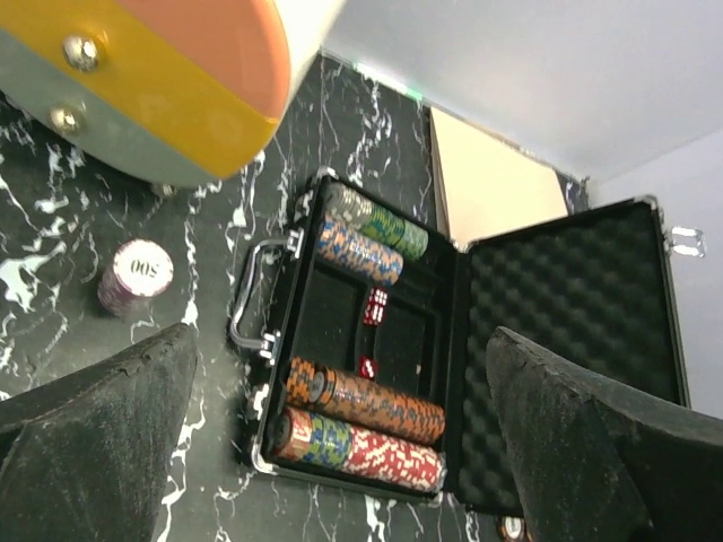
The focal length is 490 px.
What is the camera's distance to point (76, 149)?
0.392 metres

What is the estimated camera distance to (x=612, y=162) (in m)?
0.901

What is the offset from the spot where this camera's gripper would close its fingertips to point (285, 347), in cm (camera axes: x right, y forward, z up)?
(-5.8, 26.5, -4.6)

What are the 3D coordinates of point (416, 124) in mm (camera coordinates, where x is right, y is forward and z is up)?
(75, 677, 201)

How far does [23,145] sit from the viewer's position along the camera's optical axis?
36.8 centimetres

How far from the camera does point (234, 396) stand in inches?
16.22

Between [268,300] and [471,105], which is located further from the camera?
[471,105]

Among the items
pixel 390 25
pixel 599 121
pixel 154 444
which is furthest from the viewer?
pixel 599 121

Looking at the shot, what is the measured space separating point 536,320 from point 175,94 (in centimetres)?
39.1

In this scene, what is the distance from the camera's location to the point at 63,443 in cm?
7.7

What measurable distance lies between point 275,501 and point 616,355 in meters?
0.323

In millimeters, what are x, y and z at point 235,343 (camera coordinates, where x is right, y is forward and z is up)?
(-111, 426, -64)

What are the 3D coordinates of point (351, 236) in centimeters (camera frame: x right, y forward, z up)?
(-1.0, 48.1, 3.4)

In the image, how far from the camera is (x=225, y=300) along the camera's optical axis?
0.432 metres

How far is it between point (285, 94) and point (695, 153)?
83.3 cm

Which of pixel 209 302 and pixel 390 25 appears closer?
pixel 209 302

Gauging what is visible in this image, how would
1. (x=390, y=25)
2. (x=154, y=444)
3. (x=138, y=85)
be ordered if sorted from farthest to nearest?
(x=390, y=25) > (x=138, y=85) > (x=154, y=444)

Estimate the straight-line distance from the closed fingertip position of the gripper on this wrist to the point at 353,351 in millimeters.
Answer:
341

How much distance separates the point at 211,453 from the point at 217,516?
0.157 feet

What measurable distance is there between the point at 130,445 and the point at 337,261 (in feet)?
1.257

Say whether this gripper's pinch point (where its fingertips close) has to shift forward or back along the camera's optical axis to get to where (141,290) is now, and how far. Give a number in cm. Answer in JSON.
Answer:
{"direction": "forward", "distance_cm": 17.7}

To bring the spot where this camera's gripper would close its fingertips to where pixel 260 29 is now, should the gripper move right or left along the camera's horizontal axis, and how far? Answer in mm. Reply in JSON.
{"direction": "left", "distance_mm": 45}

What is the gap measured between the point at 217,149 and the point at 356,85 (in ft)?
1.138

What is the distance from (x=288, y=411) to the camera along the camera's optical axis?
0.398m

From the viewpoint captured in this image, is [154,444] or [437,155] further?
[437,155]

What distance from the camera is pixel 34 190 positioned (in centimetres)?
36.3

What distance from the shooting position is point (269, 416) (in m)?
0.389
